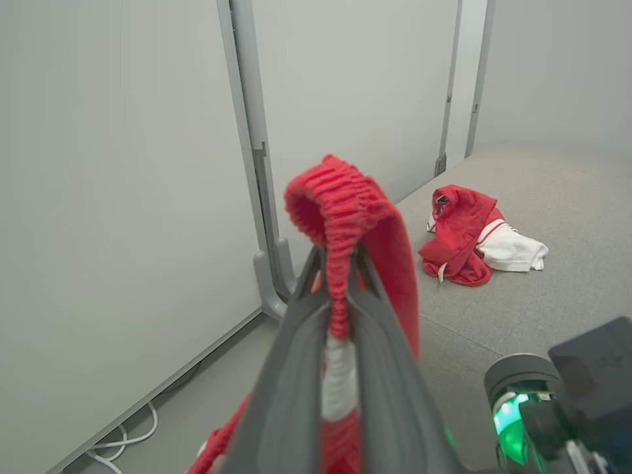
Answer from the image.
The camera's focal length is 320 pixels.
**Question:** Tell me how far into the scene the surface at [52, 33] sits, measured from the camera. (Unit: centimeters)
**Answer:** About 41.9 cm

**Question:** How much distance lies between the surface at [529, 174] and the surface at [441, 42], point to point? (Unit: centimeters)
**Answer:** About 73.3 cm

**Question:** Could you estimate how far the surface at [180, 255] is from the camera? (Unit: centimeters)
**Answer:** About 65.8 cm

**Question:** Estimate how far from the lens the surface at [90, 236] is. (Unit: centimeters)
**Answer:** About 52.8 cm

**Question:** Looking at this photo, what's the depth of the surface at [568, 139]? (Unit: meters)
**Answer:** About 1.118 m

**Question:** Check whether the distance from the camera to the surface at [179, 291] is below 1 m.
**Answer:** Yep

